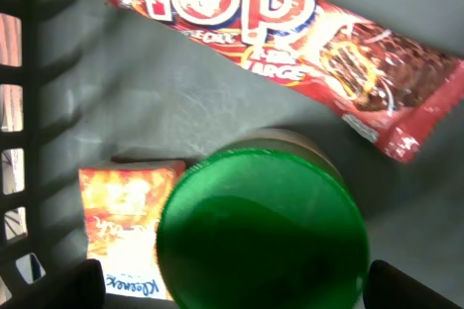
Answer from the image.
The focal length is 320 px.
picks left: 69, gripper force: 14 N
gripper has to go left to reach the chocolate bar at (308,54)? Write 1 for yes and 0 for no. 0
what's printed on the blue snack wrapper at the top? The wrapper is red, not blue; the visible letters end in "OP".
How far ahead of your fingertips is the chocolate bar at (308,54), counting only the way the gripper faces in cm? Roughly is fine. around 8 centimetres
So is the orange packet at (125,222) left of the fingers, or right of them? left
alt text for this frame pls A round green-topped container sits between a red candy wrapper and a small orange packet on a dark grey surface.
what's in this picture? A close-up looking down at a round green-topped object, a red snack wrapper and a small orange packet on a dark grey surface, with dark gripper tips at the bottom edge.
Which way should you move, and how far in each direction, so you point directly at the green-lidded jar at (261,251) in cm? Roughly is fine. 1 centimetre right, 1 centimetre up
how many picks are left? 69 picks
